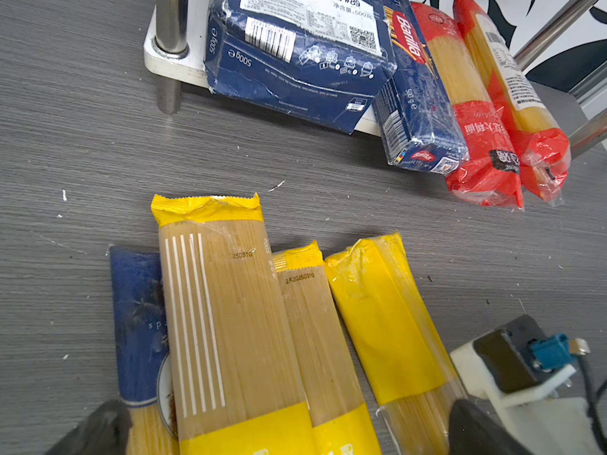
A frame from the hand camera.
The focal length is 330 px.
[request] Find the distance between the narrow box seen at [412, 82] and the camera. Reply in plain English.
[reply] The distance from the camera to the narrow box seen at [412, 82] is 12.6 inches.
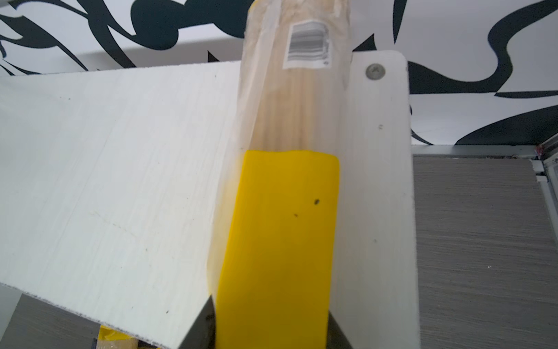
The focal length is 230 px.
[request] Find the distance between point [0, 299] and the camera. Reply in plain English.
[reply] The distance from the camera to point [0, 299] is 22.2 inches.
